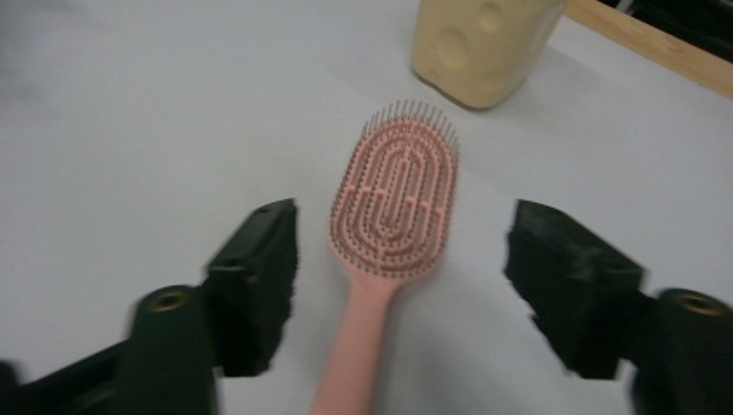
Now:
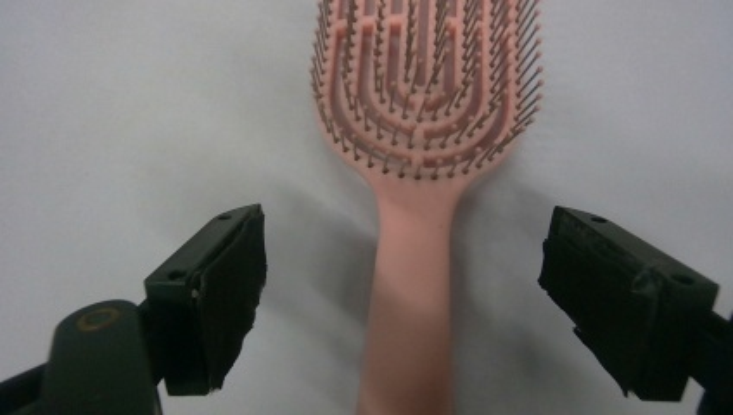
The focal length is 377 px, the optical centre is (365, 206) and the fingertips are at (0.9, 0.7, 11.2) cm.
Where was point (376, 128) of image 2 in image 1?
[358, 244]
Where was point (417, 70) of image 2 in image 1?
[387, 219]
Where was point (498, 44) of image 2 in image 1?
[435, 215]
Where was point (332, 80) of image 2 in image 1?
[340, 215]
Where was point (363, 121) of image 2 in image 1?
[352, 239]
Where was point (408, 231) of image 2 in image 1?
[365, 301]
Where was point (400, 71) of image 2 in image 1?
[378, 218]
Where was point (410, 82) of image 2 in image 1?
[382, 224]
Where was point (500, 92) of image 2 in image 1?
[431, 240]
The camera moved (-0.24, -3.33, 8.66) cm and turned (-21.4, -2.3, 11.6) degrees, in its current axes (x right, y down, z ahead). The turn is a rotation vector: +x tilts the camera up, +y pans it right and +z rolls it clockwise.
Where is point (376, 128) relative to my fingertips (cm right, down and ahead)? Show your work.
Match in image 1: (358, 244)
Lens distortion: small
Without the rotation = (358, 244) rotated by (21.4, 2.3, -11.6) degrees = (367, 100)
Parallax in y = 100 - 128 = -28 px
Pixels from centre = 100 - 206 = -106 px
Depth = (focal length * move down - pixels from centre * move ahead) / parallax = (377 * (-3.33) - (-106) * 8.66) / (-28) = (-1255.41 - (-917.96)) / (-28) = -337.45 / (-28) = 12.1 cm
Right of the camera = (x - centre x) * depth / focal length = (376 - 365) * 12.1 / 377 = 0.4 cm
Down from the camera = (y - centre y) * depth / focal length = (128 - 206) * 12.1 / 377 = -2.5 cm
Offset = (right, down, depth) - fingertips = (0.4, -2.5, 12.1) - (0.9, 0.7, 11.2) = (-0.5, -3.2, 0.9) cm
Would the fingertips close on that exact spot? no
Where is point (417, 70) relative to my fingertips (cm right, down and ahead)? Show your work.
Match in image 1: (387, 219)
Lens distortion: small
Without the rotation = (387, 219) rotated by (21.4, 2.3, -11.6) degrees = (391, 67)
Parallax in x = 391 - 417 = -26 px
Pixels from centre = 391 - 365 = 26 px
Depth = (focal length * move right - pixels from centre * move ahead) / parallax = (377 * (-0.24) - 26 * 8.66) / (-26) = (-90.48 - 225.16) / (-26) = -315.64 / (-26) = 12.1 cm
Right of the camera = (x - centre x) * depth / focal length = (417 - 365) * 12.1 / 377 = 1.7 cm
Down from the camera = (y - centre y) * depth / focal length = (70 - 206) * 12.1 / 377 = -4.4 cm
Offset = (right, down, depth) - fingertips = (1.7, -4.4, 12.1) - (0.9, 0.7, 11.2) = (0.8, -5.1, 0.9) cm
Would the fingertips close on that exact spot? no
